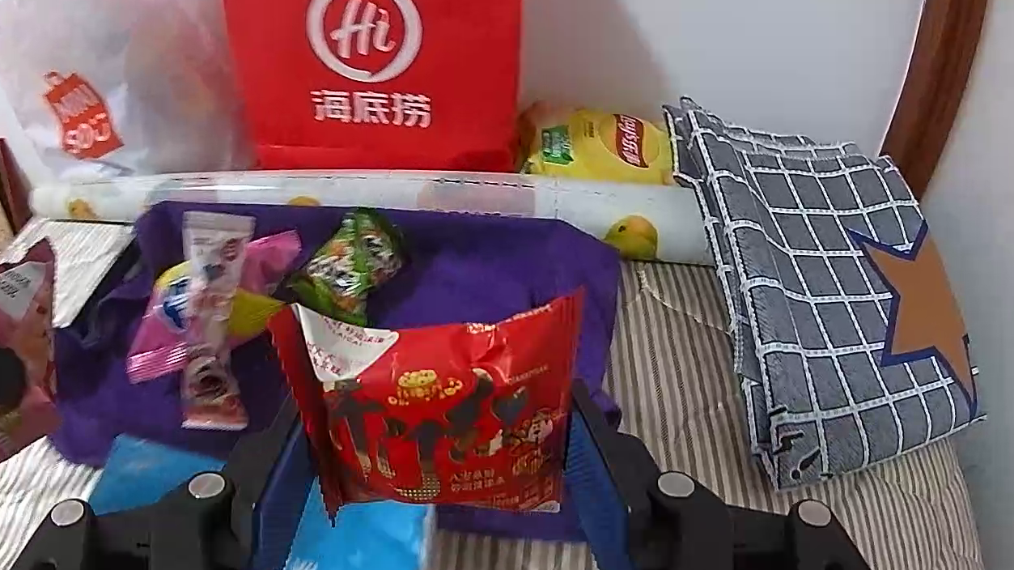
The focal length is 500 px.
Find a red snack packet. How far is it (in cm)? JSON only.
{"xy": [445, 414], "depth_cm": 8.8}
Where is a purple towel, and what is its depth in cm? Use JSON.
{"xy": [477, 267], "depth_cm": 34.8}
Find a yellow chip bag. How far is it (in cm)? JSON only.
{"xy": [579, 143], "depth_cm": 40.7}
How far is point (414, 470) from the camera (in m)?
0.091
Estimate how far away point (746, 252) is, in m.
0.270
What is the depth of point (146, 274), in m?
0.330
